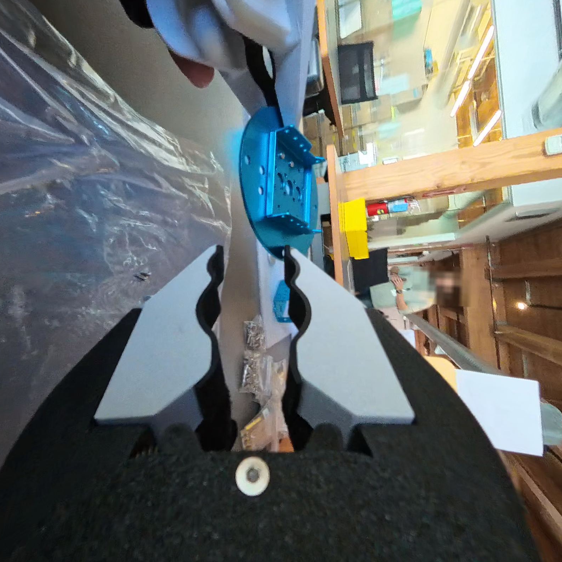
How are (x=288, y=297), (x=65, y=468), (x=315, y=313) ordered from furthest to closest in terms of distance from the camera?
1. (x=288, y=297)
2. (x=315, y=313)
3. (x=65, y=468)

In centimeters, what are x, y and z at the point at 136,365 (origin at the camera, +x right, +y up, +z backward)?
(-3.8, -2.2, -7.2)

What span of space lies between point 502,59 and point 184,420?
507.4 cm

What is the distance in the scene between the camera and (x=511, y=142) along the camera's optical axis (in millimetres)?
2210

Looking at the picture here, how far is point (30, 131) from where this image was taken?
0.353 ft

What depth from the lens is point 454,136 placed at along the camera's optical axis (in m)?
3.89

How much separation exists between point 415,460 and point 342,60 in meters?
2.68

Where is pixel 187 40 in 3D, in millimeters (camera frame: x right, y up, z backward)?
(-39, 99, -115)

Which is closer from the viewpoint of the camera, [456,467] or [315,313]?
[456,467]

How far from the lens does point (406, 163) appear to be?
95.11 inches

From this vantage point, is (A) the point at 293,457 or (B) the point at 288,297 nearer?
(A) the point at 293,457

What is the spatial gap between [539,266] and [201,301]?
5.85 meters

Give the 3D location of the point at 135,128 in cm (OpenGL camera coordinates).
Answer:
(-8.7, 9.0, -16.2)

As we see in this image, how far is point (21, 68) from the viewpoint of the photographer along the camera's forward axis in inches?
4.18

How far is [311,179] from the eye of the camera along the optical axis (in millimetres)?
174

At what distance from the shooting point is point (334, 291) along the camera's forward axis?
104 millimetres

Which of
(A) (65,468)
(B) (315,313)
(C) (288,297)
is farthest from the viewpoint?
(C) (288,297)

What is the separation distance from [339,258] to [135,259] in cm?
111.2

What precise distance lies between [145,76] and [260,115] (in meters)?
0.10

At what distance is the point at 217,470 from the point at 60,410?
1.58 inches

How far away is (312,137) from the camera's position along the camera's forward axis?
13.945 feet

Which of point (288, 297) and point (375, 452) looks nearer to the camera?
point (375, 452)

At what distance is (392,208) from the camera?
8.260ft
